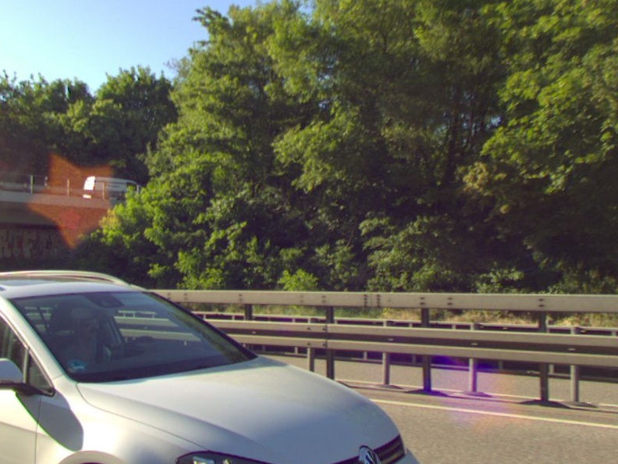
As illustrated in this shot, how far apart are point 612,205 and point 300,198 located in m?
14.2

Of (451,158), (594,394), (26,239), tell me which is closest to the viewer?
(594,394)

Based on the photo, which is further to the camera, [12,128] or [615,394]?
[12,128]

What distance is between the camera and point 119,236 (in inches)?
1419

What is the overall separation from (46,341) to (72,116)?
2455 inches

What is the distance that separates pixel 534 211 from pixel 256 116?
1198cm

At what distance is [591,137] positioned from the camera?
24.1 meters

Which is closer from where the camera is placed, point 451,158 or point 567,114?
point 567,114

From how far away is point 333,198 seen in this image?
35.4 metres

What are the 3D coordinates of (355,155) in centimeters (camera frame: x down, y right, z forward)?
(-267, 154, 2888)

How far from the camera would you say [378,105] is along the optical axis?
3044cm

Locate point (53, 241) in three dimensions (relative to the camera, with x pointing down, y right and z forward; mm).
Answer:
(503, -15166, 44513)

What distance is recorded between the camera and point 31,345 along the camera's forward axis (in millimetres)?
5520

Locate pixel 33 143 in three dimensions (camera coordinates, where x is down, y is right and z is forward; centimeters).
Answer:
(-690, -2182, 5943)

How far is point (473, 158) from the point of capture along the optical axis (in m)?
27.9

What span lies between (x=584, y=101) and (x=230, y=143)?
47.9 feet

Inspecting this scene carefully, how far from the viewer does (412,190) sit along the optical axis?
2939 cm

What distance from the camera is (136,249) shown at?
1398 inches

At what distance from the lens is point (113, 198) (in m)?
44.3

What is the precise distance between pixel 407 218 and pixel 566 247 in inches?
243

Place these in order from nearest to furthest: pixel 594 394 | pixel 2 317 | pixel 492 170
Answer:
1. pixel 2 317
2. pixel 594 394
3. pixel 492 170

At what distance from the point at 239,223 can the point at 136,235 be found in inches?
205

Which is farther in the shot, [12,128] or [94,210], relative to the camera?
[12,128]
